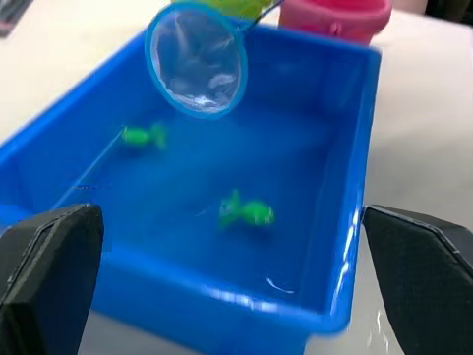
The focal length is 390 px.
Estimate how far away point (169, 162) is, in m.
0.304
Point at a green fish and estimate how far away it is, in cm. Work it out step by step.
Position in the image: (256, 211)
Edge pixels: (220, 208), (270, 207)
Size in the image = sqrt((270 - 220)^2 + (208 - 207)^2) = 50 px
True size ≈ 3.6 cm
Depth = focal length * true size / size in the image = 390 * 3.6 / 50 = 28.1 cm
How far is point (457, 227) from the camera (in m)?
0.073
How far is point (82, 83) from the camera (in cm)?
26.8
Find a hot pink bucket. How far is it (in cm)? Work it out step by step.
Position in the image: (351, 20)
Edge pixels: (279, 22), (387, 22)
Size in the image = 387 - 279 = 108 px
True size ≈ 11.1 cm
Depth = focal length * true size / size in the image = 390 * 11.1 / 108 = 40.1 cm
